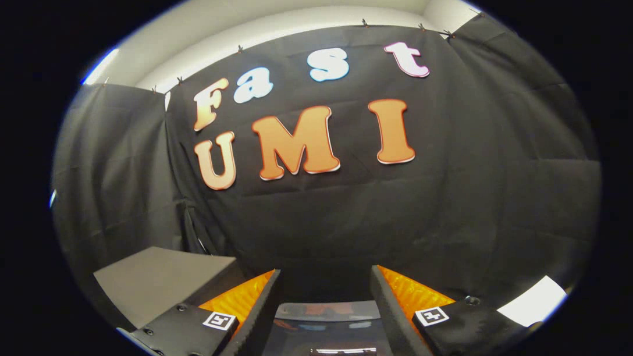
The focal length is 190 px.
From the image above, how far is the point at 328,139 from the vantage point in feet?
2.62

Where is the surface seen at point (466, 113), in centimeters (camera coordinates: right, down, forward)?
(74.8, -40.5, 66.1)

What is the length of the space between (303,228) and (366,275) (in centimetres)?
43.0

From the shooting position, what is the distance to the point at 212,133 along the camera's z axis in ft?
2.99

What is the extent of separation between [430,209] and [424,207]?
36 millimetres

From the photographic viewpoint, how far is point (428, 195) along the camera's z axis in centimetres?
72.9

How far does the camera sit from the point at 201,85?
0.93 metres

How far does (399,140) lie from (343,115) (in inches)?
10.83

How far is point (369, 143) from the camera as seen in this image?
30.41 inches

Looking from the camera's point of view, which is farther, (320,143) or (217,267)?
(320,143)

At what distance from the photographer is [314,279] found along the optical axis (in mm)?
869

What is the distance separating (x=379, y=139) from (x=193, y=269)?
2.717ft

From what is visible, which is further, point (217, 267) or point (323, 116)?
point (323, 116)

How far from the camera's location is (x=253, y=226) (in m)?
0.92

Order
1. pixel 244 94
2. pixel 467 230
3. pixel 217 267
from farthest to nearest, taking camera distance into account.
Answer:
pixel 244 94
pixel 467 230
pixel 217 267

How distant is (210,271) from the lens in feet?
0.94

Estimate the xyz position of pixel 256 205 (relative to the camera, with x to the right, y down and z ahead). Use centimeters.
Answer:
(-30.2, 15.3, 89.3)

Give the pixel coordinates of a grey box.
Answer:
[164, 278]
